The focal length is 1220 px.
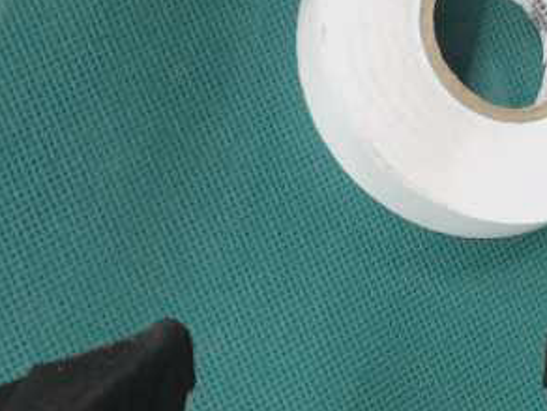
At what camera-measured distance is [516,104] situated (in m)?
0.257

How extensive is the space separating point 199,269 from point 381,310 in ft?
0.121

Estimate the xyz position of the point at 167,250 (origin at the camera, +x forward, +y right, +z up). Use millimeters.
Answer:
(235, -20, -9)

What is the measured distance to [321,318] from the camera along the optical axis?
0.781ft

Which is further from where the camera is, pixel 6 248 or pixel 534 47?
pixel 534 47

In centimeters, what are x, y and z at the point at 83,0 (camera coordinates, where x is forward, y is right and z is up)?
(24.2, -3.6, 3.9)

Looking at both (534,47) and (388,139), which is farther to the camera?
(534,47)

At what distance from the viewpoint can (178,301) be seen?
234 millimetres

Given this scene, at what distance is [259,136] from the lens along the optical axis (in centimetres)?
24.4

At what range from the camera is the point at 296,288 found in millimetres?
238

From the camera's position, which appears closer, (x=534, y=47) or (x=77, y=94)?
(x=77, y=94)

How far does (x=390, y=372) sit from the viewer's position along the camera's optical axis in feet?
0.783

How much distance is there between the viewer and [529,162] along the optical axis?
0.233 meters

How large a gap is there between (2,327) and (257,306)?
4.7cm

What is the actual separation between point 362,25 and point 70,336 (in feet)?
0.261

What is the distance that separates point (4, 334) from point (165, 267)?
32mm

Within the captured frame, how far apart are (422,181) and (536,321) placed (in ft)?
0.143

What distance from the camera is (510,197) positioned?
0.759ft

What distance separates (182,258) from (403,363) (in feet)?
0.158

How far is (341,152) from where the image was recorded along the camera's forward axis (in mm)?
242

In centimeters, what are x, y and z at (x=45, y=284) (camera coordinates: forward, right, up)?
(22.9, -4.2, -1.5)
